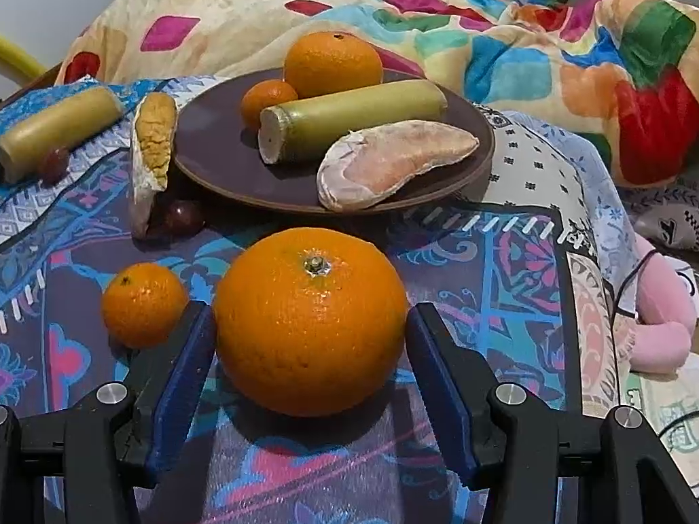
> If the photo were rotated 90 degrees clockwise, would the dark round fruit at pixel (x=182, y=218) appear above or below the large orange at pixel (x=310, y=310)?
Above.
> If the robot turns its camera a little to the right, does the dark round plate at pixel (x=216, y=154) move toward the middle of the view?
No.
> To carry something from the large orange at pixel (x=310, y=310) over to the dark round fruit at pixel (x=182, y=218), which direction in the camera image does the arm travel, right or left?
Left.
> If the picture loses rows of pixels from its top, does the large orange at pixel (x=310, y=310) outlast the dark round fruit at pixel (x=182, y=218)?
Yes.
